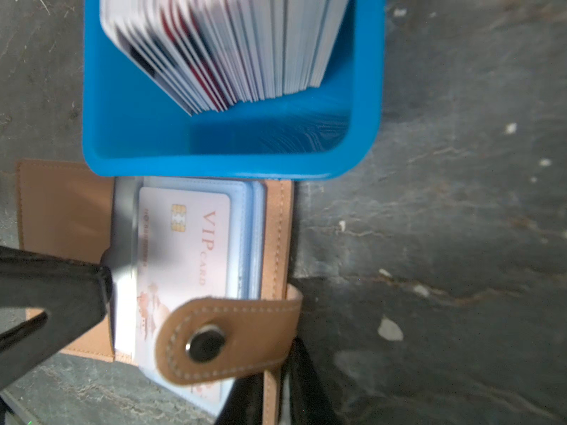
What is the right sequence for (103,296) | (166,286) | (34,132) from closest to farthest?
(103,296) < (166,286) < (34,132)

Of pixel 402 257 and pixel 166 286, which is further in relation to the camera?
pixel 166 286

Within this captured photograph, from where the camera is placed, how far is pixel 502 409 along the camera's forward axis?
72 millimetres

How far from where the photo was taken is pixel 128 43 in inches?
2.45

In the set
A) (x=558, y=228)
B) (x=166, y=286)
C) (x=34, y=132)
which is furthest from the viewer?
(x=34, y=132)

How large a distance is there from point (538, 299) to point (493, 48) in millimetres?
68

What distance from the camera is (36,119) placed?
0.178 metres

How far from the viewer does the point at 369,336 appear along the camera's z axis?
0.086 meters

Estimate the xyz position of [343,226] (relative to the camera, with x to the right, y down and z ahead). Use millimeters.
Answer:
(22, 5, 89)

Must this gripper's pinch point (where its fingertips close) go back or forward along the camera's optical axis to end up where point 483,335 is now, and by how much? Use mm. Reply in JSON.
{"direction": "back", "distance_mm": 22}

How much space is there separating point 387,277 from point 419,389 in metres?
0.036

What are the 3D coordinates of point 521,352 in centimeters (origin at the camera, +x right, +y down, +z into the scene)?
(6.9, 3.8, 7.0)

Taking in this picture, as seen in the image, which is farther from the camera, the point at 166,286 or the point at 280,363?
the point at 166,286

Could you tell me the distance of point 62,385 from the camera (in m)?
0.174

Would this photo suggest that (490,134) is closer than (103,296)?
Yes

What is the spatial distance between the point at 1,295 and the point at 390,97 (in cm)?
13.9

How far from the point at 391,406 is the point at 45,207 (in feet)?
0.584

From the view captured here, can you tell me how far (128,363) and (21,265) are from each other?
0.092 meters

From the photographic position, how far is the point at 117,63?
0.083 metres

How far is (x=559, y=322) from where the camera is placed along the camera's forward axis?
0.067 meters

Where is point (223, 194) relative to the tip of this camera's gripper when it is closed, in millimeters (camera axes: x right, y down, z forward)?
(-24, -58, 4)

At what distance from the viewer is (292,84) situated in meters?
0.085

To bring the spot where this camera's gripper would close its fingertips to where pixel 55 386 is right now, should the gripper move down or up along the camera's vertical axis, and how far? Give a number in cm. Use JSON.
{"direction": "down", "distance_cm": 7.4}

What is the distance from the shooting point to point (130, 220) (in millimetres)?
119

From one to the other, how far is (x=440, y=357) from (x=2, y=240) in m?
0.331

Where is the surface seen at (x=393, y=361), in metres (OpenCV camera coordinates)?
(0.038, 0.049, 0.083)

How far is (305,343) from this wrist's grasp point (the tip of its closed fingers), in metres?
0.010
